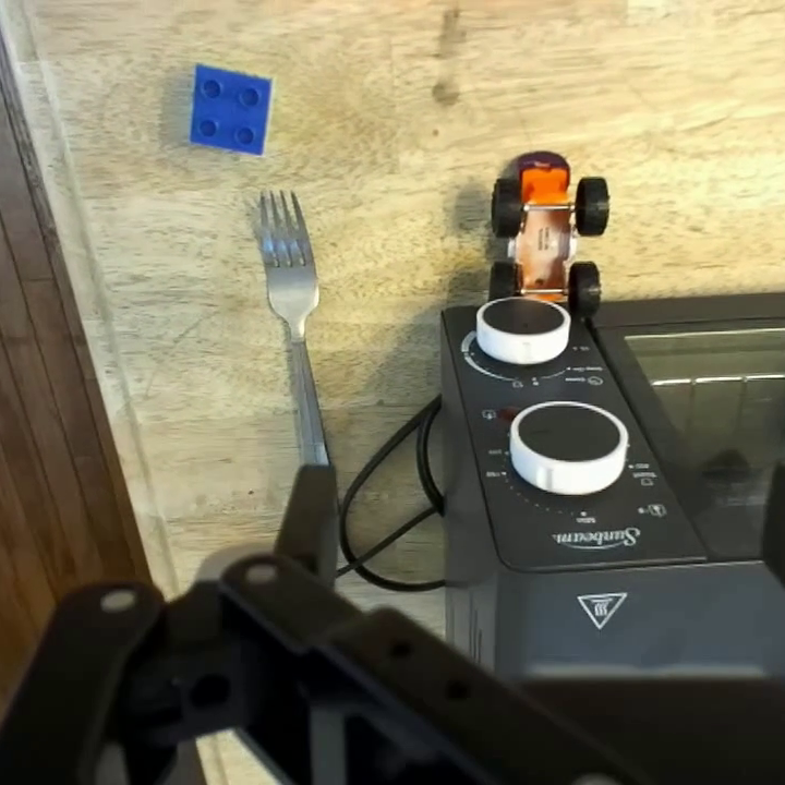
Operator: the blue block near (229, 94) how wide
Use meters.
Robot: About 0.032 meters across.
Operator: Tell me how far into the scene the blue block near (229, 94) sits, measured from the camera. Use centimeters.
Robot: That's 34.2 centimeters.
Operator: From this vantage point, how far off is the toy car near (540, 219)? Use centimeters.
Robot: Its depth is about 39.1 centimeters.
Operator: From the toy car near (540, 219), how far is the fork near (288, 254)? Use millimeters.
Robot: 129 millimeters
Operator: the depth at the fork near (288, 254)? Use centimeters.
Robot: Looks like 41.4 centimeters.
